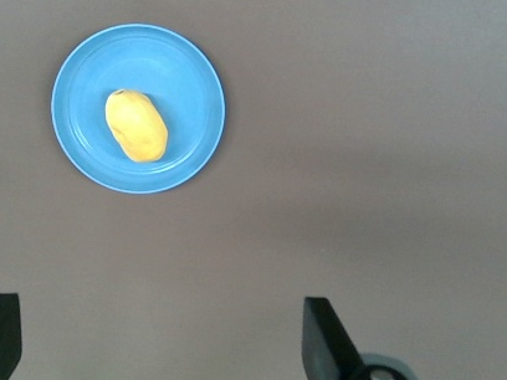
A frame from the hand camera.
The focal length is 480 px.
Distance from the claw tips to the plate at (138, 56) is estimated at 0.422 m.
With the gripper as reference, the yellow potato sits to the left.
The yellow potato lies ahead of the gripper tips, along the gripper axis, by 0.366 m.
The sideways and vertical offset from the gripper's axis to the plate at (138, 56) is 0.054 m to the left and 0.101 m up.
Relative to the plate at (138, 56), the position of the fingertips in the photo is lower.
